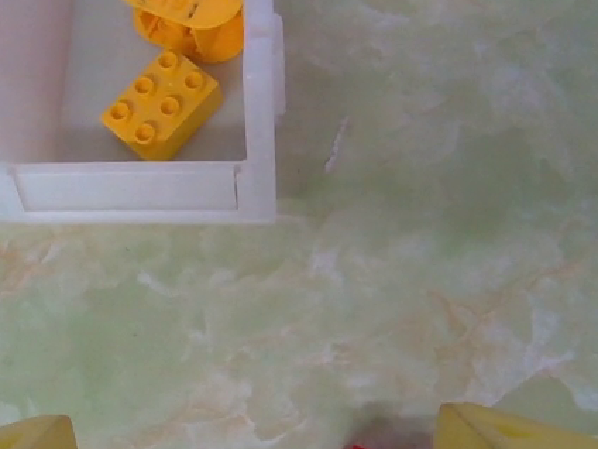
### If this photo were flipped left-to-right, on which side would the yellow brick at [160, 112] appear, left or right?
Right

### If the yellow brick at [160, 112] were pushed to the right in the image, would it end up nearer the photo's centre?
Yes

